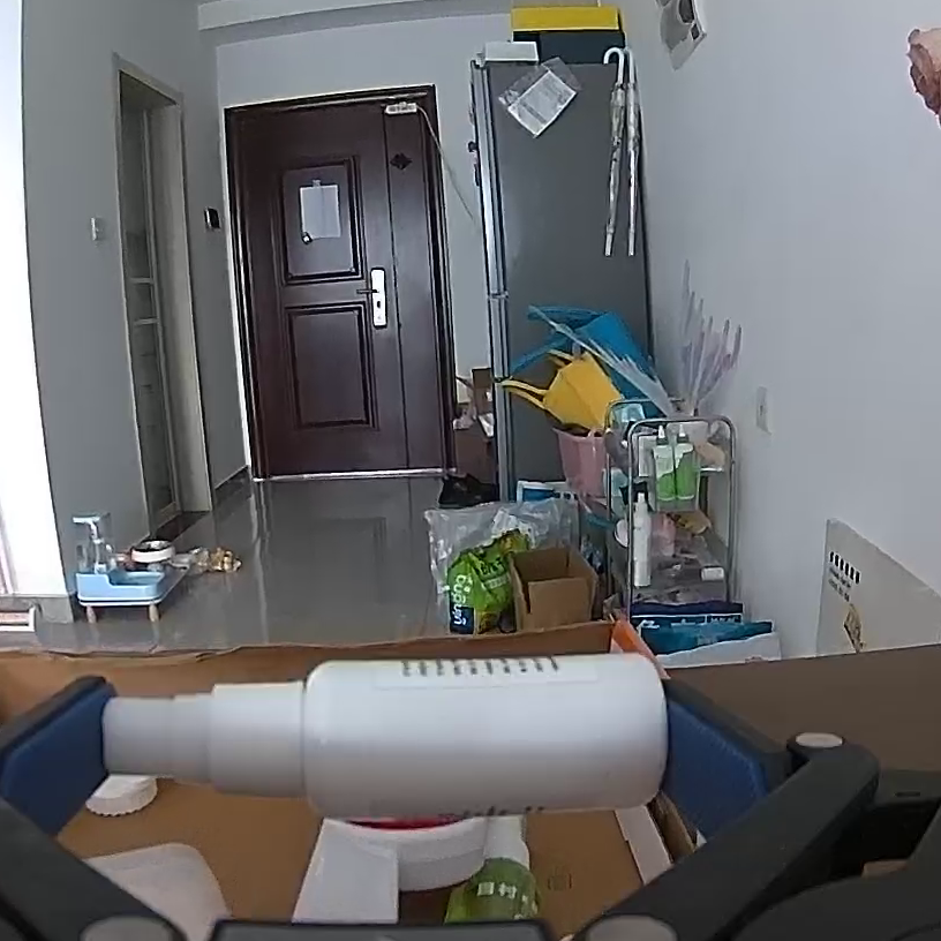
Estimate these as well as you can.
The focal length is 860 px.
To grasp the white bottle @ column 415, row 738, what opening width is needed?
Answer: 0.9 inches
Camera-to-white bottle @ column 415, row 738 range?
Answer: 4.8 inches
